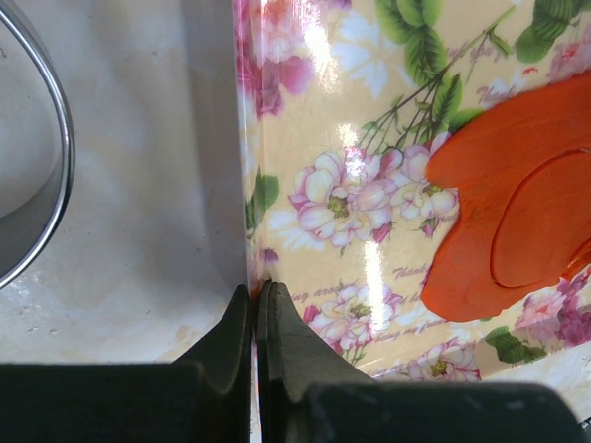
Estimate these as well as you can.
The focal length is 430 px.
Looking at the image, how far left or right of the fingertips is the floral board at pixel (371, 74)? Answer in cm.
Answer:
right: 3.1
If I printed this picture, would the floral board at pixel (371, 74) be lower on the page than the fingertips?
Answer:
no
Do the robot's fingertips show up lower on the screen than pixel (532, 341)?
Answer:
no
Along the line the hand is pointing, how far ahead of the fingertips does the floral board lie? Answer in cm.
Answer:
3.5
